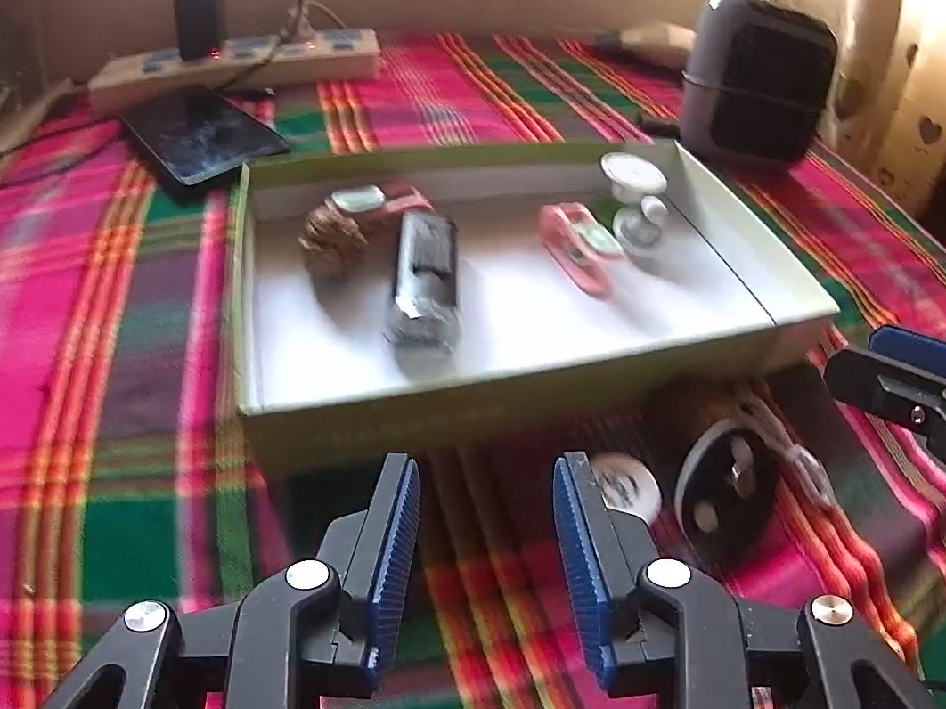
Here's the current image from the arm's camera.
Between the phone at [195, 137] and the power strip at [348, 52], the greater distance from the camera belongs to the power strip.
The actual length of the pink clip at [571, 234] is close to 0.047 m.
